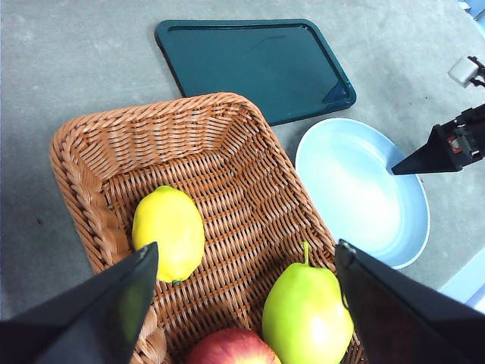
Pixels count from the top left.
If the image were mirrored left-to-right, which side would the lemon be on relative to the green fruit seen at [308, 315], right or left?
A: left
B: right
B
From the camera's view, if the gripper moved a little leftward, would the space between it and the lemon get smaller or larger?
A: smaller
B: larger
A
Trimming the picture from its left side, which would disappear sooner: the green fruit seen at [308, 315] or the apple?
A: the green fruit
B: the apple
B
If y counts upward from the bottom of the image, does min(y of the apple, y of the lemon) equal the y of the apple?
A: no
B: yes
B
